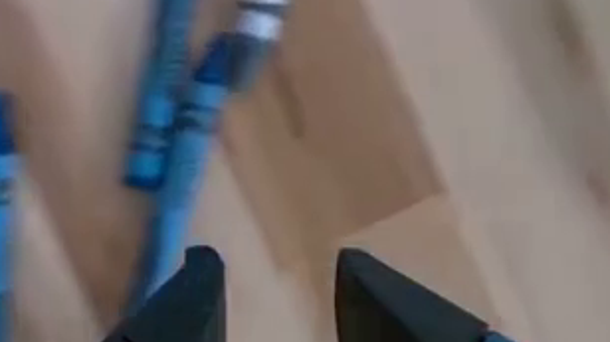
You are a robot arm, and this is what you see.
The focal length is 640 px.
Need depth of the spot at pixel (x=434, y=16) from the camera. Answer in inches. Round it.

6 inches

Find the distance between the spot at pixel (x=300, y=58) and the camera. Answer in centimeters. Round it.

15 centimeters

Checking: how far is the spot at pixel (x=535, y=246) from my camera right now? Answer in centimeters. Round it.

16 centimeters

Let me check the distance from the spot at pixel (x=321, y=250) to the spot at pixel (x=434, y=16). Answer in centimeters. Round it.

6 centimeters

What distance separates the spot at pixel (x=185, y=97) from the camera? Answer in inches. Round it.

6 inches

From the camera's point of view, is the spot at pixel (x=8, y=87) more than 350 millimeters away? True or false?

False

